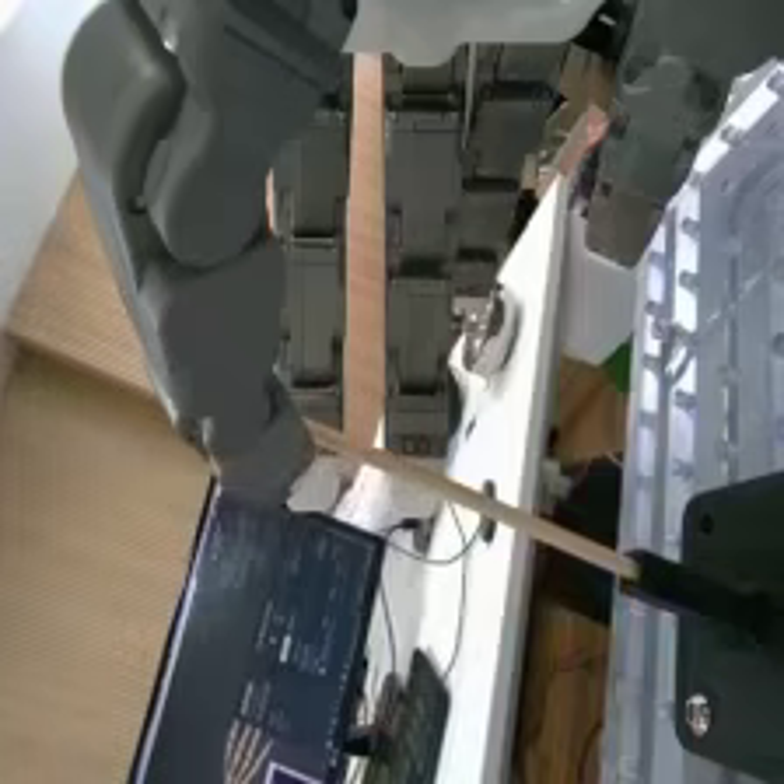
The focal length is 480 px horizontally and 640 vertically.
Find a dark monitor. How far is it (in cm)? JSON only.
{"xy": [260, 680], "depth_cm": 78.2}
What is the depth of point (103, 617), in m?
2.252
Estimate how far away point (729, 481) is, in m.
0.194
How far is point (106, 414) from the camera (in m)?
2.460
